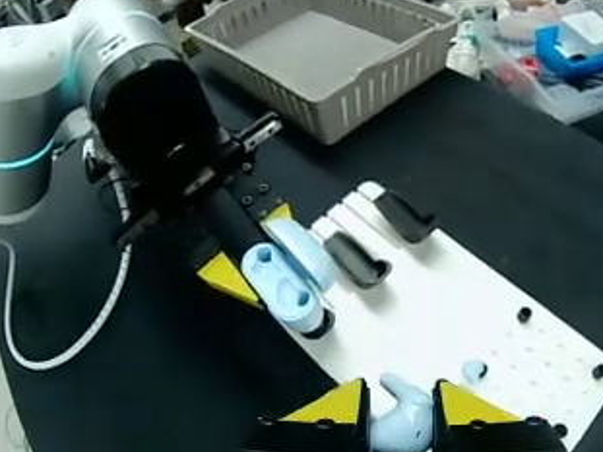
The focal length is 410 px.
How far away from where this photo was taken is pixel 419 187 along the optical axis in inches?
15.70

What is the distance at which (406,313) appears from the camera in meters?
0.319

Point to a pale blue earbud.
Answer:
[400,427]

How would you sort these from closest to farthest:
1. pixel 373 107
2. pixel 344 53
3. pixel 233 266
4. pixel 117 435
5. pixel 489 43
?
pixel 233 266, pixel 117 435, pixel 373 107, pixel 344 53, pixel 489 43

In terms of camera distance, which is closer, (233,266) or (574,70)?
(233,266)

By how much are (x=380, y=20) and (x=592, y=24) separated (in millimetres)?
427

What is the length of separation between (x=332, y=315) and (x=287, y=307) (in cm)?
11.4

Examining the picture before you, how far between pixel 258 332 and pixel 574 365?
26.6 centimetres

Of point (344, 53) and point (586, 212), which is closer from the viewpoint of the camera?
point (586, 212)

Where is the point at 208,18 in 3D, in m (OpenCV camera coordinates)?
(-0.165, -0.324, 0.586)

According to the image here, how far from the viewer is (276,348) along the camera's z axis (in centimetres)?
33.7

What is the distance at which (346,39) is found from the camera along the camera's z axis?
593 millimetres

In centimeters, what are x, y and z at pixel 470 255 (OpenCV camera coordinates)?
(14.6, 2.6, 33.3)

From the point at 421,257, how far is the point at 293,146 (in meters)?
0.209

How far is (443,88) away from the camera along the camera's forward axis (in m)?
0.482

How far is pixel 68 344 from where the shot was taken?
0.393 m

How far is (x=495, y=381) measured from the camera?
0.268 m

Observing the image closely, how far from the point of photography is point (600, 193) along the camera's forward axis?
34.2 centimetres
